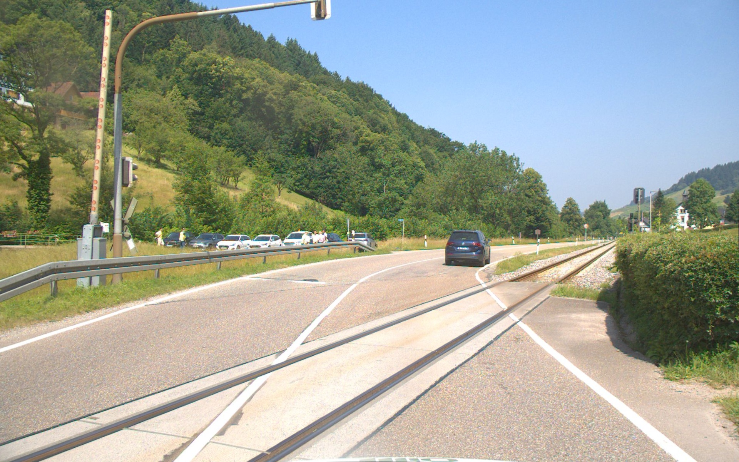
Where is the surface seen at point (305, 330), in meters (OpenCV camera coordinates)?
(-1.01, 1.42, 8.96)

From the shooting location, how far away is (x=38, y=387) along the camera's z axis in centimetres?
574

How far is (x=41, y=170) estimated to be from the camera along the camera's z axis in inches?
2373

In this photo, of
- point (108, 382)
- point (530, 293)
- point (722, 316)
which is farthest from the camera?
point (530, 293)

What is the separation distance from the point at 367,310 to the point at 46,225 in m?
59.5

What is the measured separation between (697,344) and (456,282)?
10.5m

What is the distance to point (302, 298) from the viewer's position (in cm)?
1266

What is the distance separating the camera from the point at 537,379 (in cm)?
627

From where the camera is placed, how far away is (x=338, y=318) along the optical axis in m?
10.2

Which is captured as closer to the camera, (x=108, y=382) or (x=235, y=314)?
(x=108, y=382)

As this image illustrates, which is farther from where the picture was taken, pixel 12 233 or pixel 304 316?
pixel 12 233

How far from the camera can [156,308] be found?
10587 millimetres

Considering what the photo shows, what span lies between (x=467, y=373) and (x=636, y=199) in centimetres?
3395

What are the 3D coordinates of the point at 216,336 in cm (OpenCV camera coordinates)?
(-213, 139, 831)

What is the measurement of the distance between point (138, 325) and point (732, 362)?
7.57 meters

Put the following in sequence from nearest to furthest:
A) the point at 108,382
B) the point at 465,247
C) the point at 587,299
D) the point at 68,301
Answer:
the point at 108,382 → the point at 68,301 → the point at 587,299 → the point at 465,247

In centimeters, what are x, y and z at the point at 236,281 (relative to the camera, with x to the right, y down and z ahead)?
(-350, 130, 1563)

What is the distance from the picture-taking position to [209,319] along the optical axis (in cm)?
974

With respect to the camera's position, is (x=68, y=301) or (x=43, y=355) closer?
(x=43, y=355)

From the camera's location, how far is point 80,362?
22.2 feet

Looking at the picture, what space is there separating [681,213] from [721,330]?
184 cm

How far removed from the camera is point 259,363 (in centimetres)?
671

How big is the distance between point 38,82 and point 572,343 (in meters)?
62.8
